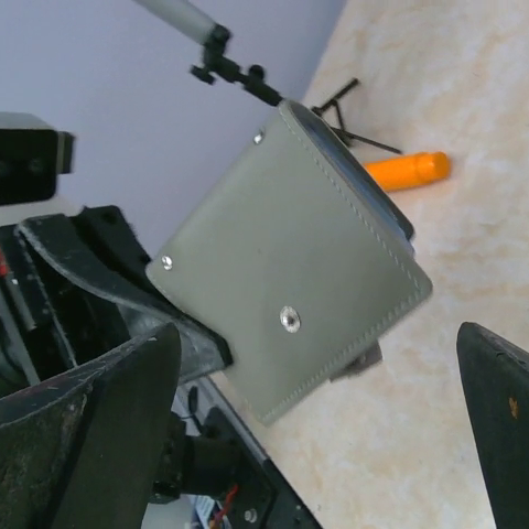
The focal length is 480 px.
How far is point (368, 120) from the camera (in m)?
0.603
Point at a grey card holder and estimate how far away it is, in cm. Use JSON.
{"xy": [284, 265], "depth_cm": 17.0}
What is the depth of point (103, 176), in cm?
70.0
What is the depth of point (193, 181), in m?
0.770
